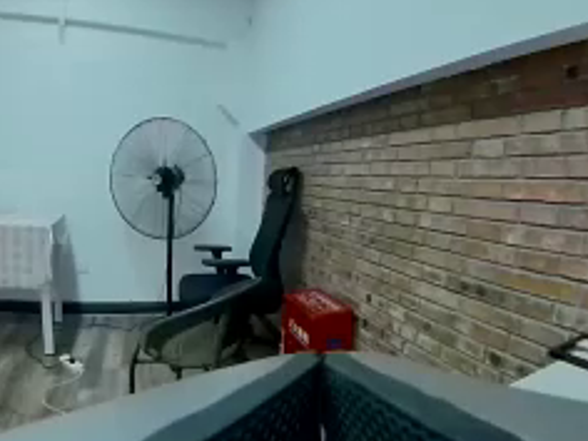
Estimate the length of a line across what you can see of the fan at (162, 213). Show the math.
Real span ≈ 60.1 cm
Edge pixels: (132, 228), (215, 187)
Span in pixels = √((215 - 132)² + (228 - 187)²) = 93 px
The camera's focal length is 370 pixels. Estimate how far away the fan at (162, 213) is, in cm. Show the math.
Distance = focal length × real span / span in pixels = 370 × 60.1 / 93 = 239.1 cm
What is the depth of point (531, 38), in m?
0.754
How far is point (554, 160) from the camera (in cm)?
82.4
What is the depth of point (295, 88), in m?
2.010
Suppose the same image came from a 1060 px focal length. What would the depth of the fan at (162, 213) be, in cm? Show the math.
Distance = focal length × real span / span in pixels = 1060 × 60.1 / 93 = 685.0 cm
